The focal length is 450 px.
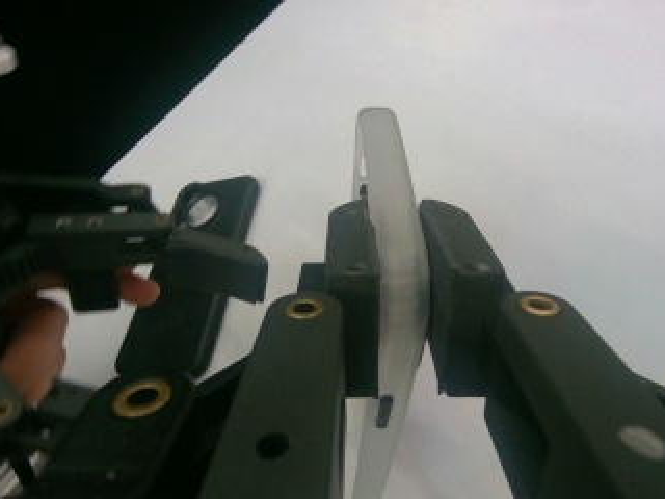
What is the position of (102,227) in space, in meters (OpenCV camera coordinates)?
(-0.084, -0.008, 0.172)

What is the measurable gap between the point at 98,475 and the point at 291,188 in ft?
1.025

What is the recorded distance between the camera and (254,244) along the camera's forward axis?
1.109ft

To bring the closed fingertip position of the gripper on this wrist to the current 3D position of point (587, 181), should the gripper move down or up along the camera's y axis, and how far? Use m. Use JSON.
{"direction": "up", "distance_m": 0.045}

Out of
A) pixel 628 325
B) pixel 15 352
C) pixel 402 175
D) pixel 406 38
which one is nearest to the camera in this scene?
pixel 402 175

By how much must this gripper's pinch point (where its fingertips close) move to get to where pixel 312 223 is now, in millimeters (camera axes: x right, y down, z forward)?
(-30, -25, 213)

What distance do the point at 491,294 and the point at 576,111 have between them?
259mm

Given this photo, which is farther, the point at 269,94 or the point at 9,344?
the point at 269,94

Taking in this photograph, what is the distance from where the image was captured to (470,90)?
12.92 inches

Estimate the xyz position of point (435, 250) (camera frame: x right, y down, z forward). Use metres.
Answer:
(0.020, 0.000, 0.087)

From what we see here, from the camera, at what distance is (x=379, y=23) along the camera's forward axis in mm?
425

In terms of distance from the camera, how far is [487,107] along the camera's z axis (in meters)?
0.312

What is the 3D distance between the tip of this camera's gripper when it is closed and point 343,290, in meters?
0.037

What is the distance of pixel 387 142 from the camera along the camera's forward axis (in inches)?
4.95

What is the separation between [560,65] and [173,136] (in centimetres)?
36.4

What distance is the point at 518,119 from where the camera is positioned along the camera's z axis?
29.5 centimetres

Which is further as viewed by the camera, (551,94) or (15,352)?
(551,94)

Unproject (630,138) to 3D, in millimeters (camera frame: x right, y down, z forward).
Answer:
(175, -65, 251)

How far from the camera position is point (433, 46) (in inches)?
14.72

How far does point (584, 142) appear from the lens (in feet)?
0.863

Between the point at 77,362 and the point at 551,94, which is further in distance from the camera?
the point at 77,362

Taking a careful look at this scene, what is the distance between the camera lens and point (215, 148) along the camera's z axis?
0.429m

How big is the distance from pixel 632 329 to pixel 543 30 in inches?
9.54

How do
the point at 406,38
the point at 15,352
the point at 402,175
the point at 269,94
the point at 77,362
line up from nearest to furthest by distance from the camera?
1. the point at 402,175
2. the point at 15,352
3. the point at 77,362
4. the point at 406,38
5. the point at 269,94

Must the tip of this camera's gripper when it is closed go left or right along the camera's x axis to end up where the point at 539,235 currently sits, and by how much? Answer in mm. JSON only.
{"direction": "right", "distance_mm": 99}

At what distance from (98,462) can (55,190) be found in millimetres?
158

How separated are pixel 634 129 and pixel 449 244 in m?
0.240
